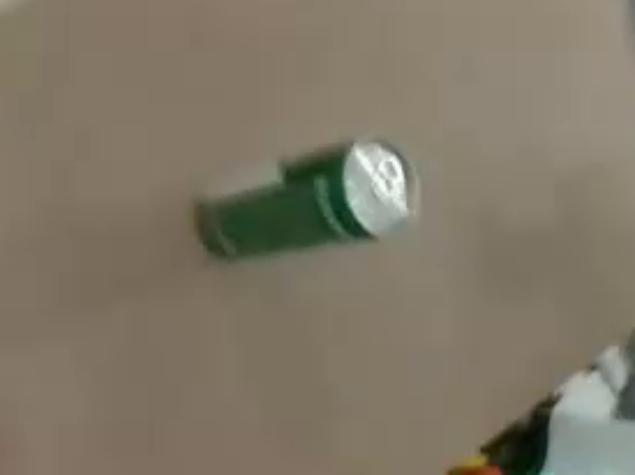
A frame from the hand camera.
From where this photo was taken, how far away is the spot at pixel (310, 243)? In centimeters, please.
43.9
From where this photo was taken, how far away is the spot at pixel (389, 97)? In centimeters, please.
62.1
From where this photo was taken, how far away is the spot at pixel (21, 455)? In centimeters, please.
40.4
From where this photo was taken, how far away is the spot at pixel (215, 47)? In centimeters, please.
52.2
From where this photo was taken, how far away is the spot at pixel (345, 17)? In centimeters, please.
60.3
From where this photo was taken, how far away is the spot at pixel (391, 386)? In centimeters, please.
58.3
